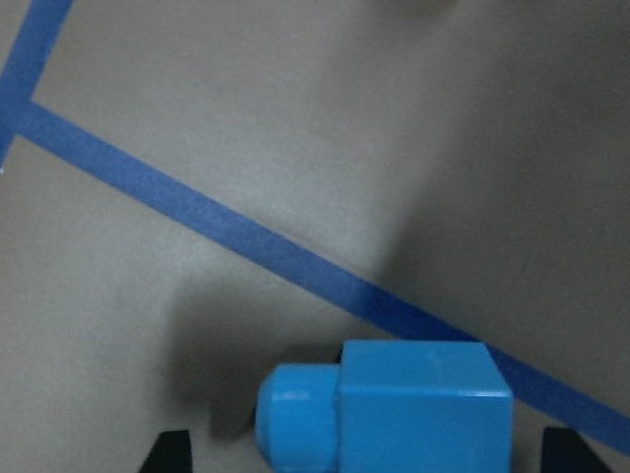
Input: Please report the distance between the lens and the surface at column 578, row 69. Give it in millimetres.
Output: 141 mm.
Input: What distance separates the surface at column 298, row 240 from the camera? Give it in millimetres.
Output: 153 mm.
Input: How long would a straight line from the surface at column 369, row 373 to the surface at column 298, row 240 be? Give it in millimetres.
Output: 41 mm.
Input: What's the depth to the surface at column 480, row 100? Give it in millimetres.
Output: 144 mm.
